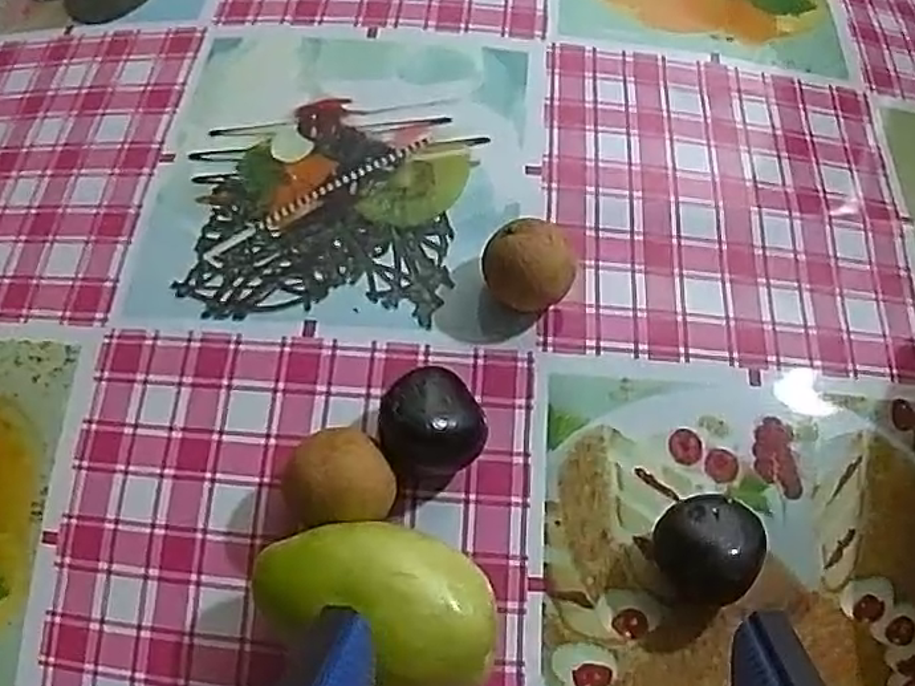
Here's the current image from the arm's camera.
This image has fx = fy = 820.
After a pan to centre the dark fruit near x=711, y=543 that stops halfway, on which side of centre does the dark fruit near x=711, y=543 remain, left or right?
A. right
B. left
A
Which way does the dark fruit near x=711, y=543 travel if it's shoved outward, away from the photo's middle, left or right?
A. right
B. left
A
